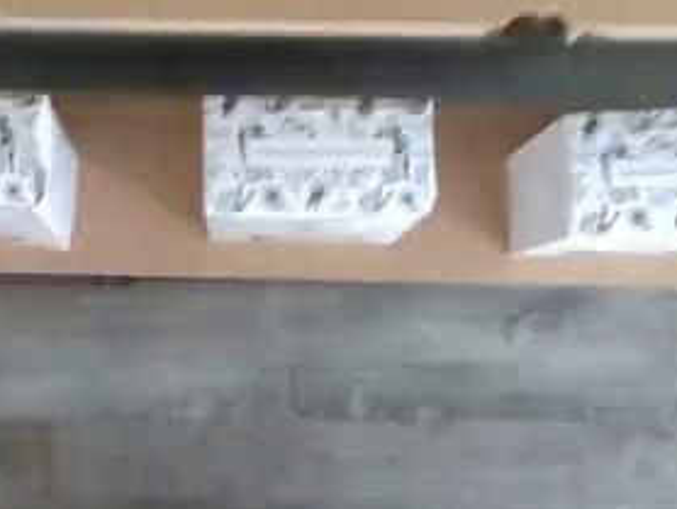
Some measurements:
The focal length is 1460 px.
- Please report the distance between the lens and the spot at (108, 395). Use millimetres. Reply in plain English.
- Looks like 1019 mm.
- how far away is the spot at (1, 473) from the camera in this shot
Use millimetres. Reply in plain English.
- The camera is 1009 mm from the spot at (1, 473).
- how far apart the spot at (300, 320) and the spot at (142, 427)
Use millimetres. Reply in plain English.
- Around 135 mm.
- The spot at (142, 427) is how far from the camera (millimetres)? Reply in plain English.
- 1019 mm, roughly.
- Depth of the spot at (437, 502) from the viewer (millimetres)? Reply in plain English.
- 1027 mm.
